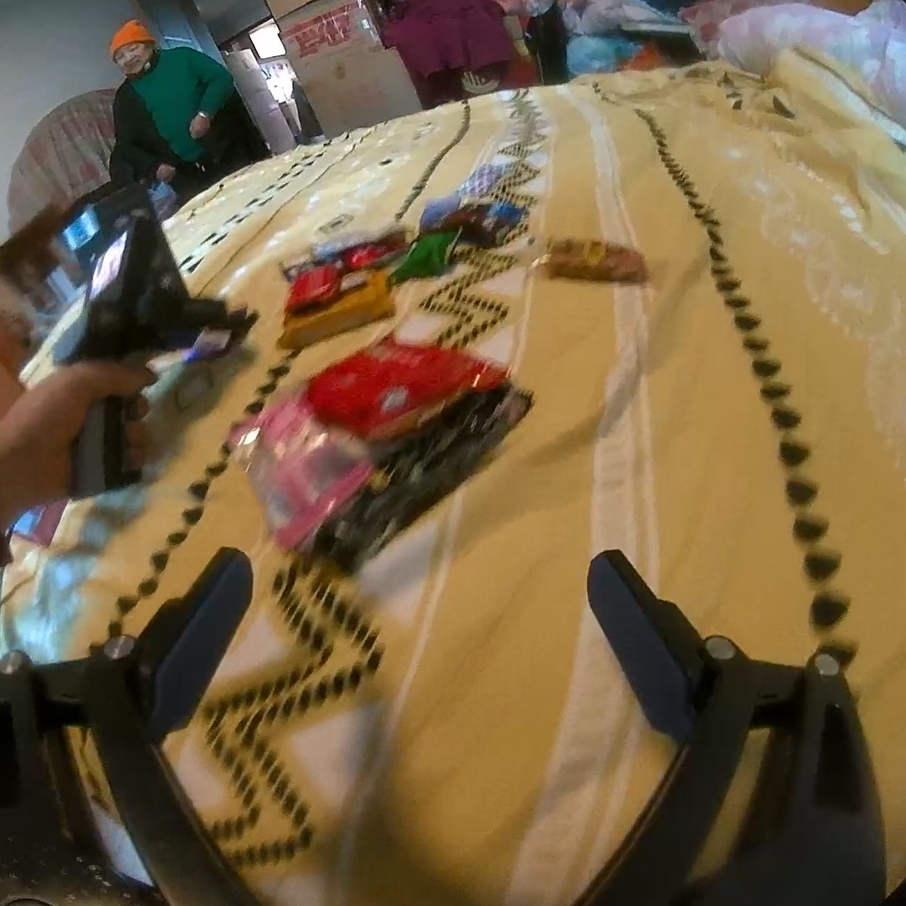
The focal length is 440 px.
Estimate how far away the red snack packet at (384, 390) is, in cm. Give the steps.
True size ≈ 8.2 cm
Endpoints: (323, 422), (461, 352)
Size in pixels = √((461 - 323)² + (422 - 352)²) = 155 px
Depth = focal length × true size / size in pixels = 440 × 8.2 / 155 = 23.3 cm
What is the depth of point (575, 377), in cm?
21.3
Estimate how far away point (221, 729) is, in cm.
14.1
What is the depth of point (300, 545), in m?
0.188
